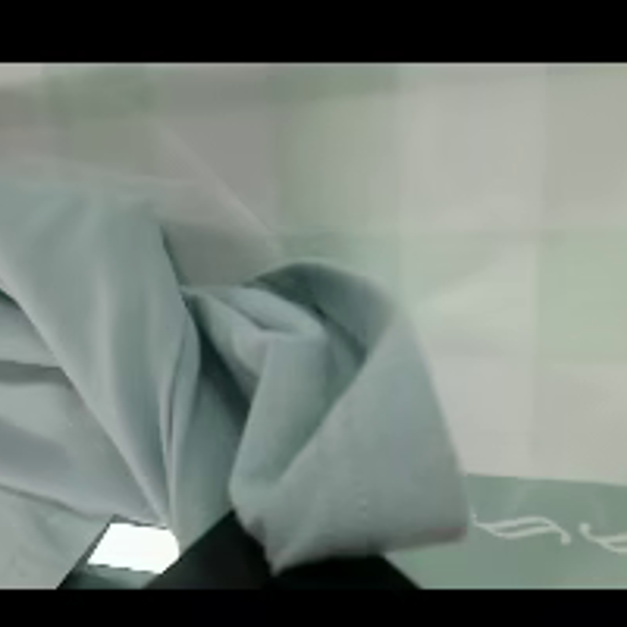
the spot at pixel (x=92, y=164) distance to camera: 10 inches.
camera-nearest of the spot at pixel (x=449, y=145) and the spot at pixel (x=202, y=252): The spot at pixel (x=449, y=145).
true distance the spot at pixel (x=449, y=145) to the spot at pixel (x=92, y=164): 5 inches.
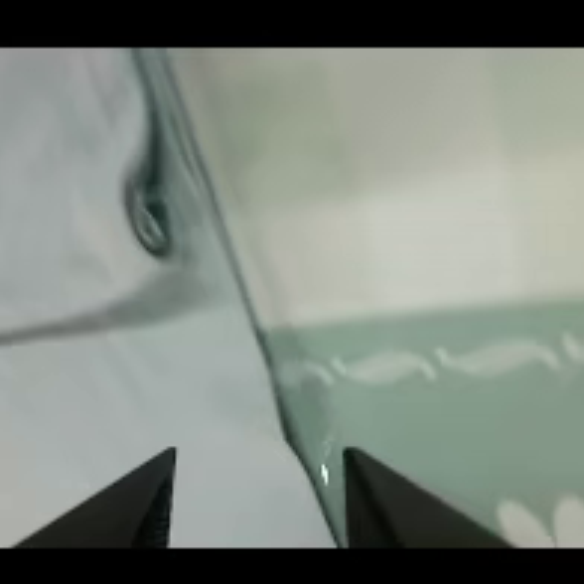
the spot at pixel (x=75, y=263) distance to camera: 11 inches.
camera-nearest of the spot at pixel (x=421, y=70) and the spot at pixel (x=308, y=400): The spot at pixel (x=421, y=70).
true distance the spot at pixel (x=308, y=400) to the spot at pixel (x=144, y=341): 3 inches.
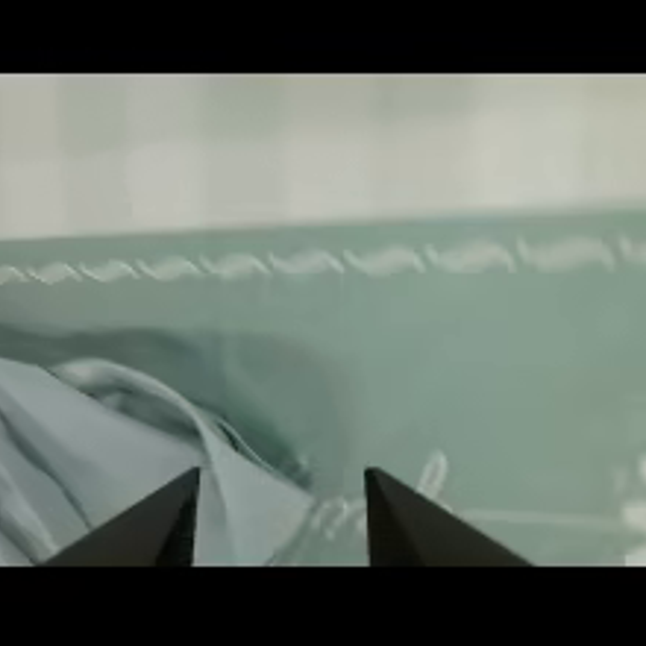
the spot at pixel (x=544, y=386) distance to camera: 11 inches.
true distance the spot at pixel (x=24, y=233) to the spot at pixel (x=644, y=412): 12 inches.
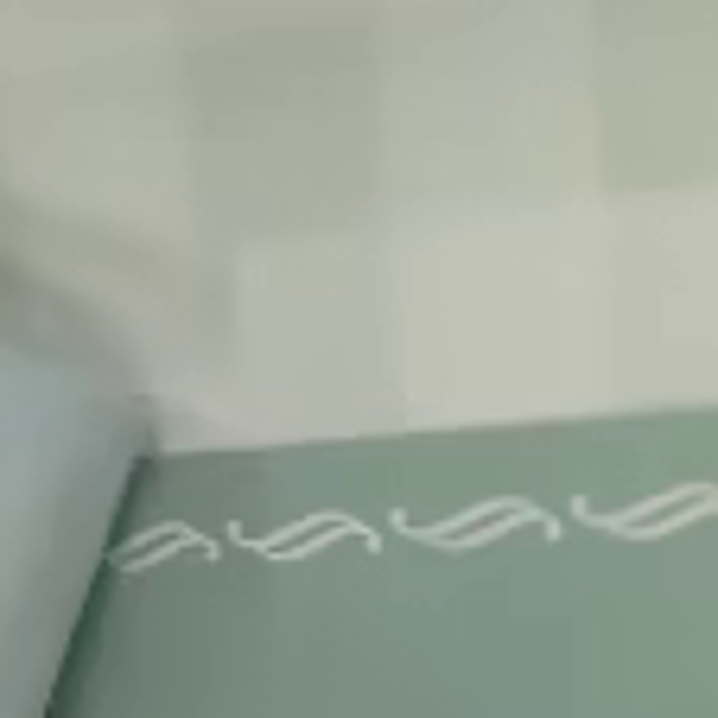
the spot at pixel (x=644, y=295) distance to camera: 11 inches.
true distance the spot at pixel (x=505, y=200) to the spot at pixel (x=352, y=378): 2 inches.
